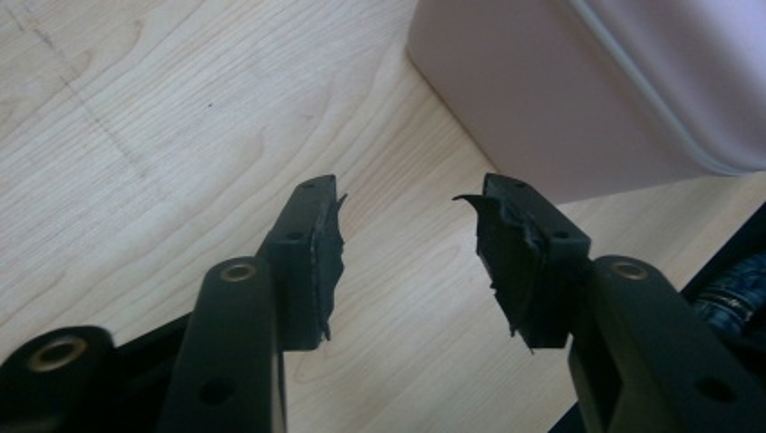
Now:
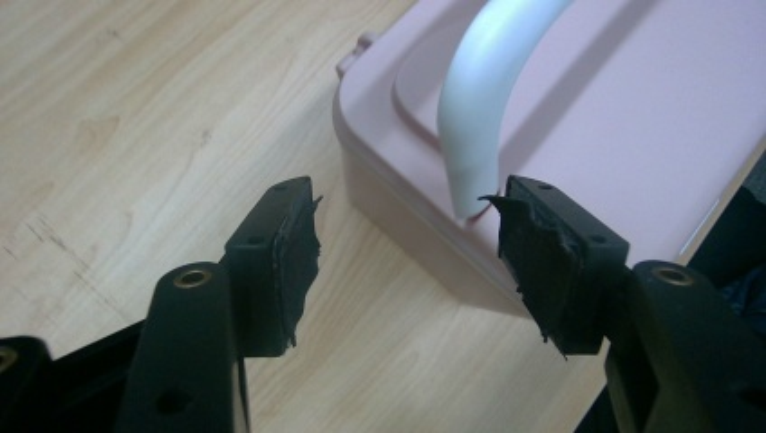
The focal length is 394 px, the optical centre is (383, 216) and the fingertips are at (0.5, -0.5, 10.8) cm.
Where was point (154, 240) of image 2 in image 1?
[166, 61]
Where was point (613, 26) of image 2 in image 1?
out of view
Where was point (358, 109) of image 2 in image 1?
out of view
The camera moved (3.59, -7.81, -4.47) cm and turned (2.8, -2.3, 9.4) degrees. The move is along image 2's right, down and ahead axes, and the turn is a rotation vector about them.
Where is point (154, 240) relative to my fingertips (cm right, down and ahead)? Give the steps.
Match in image 1: (166, 61)
Lens distortion: small
Without the rotation = (166, 61) rotated by (-2.8, 2.3, -9.4) degrees = (169, 120)
Shift in y = 120 - 240 = -120 px
Pixels from centre = 120 - 216 = -96 px
Depth = (focal length × move down - pixels from centre × move ahead) / shift = (394 × (-7.81) - (-96) × (-4.47)) / (-120) = (-3077.14 - 429.12) / (-120) = -3506.26 / (-120) = 29.2 cm
Right of the camera = (x - centre x) × depth / focal length = (154 - 383) × 29.2 / 394 = -17.0 cm
Down from the camera = (y - centre y) × depth / focal length = (240 - 216) × 29.2 / 394 = 1.8 cm
Offset = (right, down, depth) - fingertips = (-17.0, 1.8, 29.2) - (0.5, -0.5, 10.8) = (-17.5, 2.3, 18.4) cm
Between the fingers? no
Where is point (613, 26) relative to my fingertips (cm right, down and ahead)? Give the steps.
Match in image 1: out of view, so can't triangulate
Depth by eye ≈ 20.1 cm
Right of the camera ≈ 11.9 cm
Down from the camera ≈ -9.9 cm
Offset = (right, down, depth) - fingertips = (11.9, -9.9, 20.1) - (0.5, -0.5, 10.8) = (11.4, -9.4, 9.3) cm
Between the fingers? no
